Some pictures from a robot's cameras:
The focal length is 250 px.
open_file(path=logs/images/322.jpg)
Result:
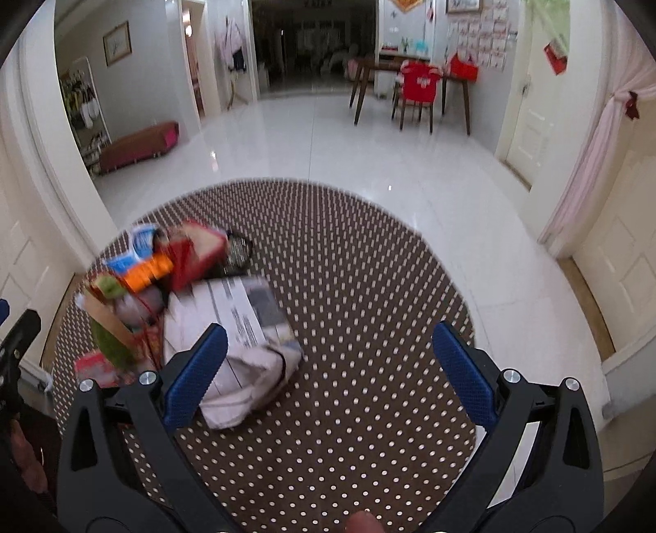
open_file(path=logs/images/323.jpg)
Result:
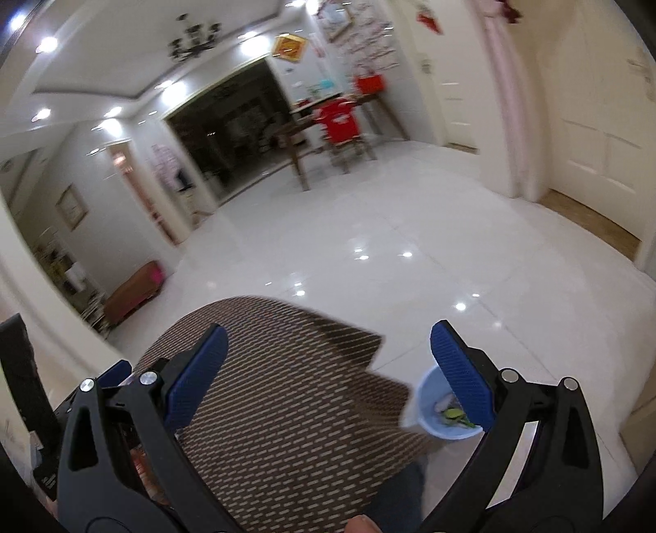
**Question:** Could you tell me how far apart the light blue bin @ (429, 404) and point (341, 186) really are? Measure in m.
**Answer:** 2.34

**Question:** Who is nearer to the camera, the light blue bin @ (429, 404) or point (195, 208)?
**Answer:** light blue bin @ (429, 404)

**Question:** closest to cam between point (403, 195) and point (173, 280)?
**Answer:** point (403, 195)

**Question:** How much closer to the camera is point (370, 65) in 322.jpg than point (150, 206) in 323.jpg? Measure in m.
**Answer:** 1.32

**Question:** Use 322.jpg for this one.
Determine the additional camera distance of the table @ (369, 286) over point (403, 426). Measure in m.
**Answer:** 0.11

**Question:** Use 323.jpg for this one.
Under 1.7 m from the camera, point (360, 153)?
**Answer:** no

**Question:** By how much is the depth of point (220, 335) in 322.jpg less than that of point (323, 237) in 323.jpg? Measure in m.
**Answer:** 1.91

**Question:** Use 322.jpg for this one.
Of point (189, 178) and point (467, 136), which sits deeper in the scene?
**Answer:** point (467, 136)

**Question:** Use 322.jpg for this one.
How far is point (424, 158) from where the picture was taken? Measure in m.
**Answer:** 2.08

